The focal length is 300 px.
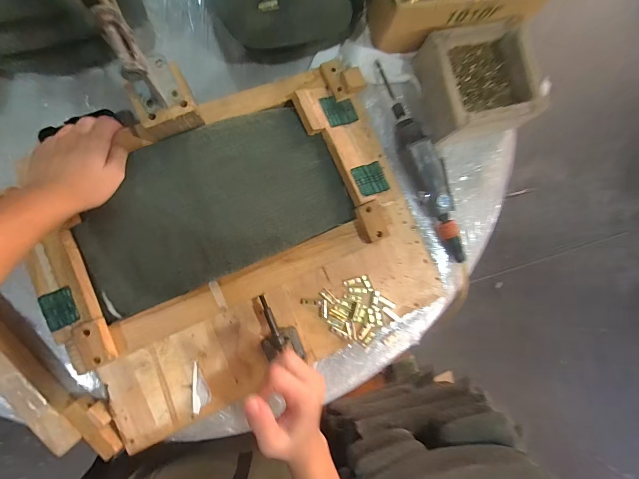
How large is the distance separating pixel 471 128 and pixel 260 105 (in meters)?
0.342

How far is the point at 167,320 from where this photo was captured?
1.389 ft

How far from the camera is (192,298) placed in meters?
0.426

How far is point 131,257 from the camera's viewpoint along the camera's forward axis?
41.2 centimetres

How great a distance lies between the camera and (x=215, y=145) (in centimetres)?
42.2

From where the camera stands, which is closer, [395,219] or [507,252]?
[395,219]

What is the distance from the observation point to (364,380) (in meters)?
0.514

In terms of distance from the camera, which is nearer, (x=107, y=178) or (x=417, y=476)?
(x=107, y=178)

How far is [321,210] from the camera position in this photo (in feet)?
1.484

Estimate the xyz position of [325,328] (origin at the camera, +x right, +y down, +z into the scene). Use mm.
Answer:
(10, 142, 486)

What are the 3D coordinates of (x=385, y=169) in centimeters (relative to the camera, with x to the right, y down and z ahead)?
(11.2, -11.8, 51.6)

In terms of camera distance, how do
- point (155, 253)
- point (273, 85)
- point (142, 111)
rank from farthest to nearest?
point (273, 85), point (155, 253), point (142, 111)

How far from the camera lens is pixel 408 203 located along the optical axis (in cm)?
53.7

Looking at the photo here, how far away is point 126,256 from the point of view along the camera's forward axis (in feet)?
1.350

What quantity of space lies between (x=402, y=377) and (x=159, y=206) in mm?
1069

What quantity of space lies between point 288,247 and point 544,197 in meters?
1.662

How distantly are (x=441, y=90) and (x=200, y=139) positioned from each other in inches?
15.23

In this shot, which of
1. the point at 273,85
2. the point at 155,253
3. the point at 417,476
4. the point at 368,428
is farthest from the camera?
the point at 368,428

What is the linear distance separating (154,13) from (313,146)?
1.172ft

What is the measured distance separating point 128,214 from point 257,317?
9.18 inches

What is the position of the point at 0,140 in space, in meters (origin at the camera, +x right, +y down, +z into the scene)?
(-0.484, -0.151, 0.462)

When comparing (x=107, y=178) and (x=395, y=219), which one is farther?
(x=395, y=219)

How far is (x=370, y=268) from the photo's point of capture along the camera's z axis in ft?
1.647
